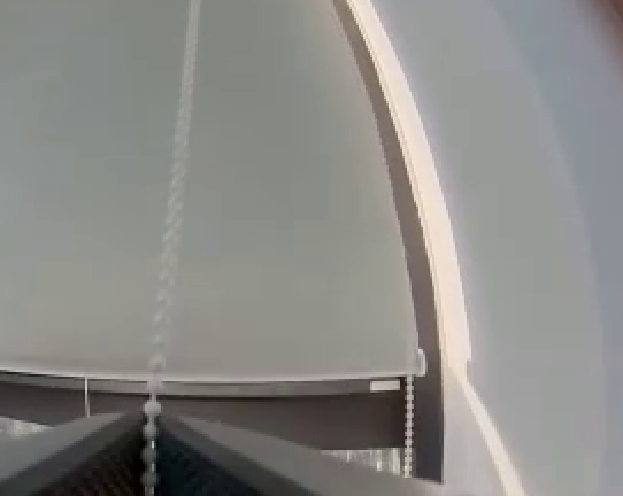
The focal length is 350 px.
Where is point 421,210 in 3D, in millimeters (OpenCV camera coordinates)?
(120, -40, 400)

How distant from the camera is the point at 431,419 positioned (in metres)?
0.379

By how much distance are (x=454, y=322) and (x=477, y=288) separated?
0.225 ft

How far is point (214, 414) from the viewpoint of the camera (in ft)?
1.346

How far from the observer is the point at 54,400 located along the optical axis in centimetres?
40.6

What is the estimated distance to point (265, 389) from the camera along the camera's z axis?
411mm

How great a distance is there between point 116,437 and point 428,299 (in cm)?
36.1

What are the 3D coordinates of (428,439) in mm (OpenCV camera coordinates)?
(139, 203, 375)

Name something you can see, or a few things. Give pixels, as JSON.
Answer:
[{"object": "hem", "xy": [286, 368]}]

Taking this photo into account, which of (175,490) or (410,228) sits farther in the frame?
(410,228)

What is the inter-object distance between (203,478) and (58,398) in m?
0.511

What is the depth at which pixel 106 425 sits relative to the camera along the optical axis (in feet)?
0.261

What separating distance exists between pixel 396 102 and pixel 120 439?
429mm

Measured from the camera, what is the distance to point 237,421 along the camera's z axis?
410 mm

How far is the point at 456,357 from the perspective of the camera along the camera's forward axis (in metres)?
0.344

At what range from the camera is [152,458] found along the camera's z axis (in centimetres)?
8.7
